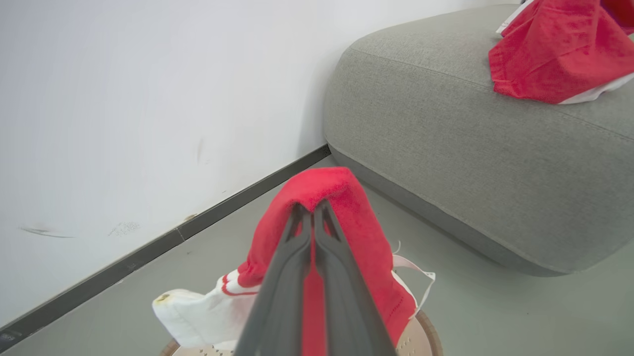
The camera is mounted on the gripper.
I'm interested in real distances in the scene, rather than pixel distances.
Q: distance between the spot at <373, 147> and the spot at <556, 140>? 27.5 cm
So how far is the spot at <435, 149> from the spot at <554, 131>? 14.7 cm
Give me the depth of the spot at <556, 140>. 28.0 cm
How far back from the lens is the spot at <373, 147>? 48.9 cm
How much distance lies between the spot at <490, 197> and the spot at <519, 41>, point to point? 21.9 cm
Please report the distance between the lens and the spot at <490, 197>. 35.9 cm
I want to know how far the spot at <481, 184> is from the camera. 36.0 cm
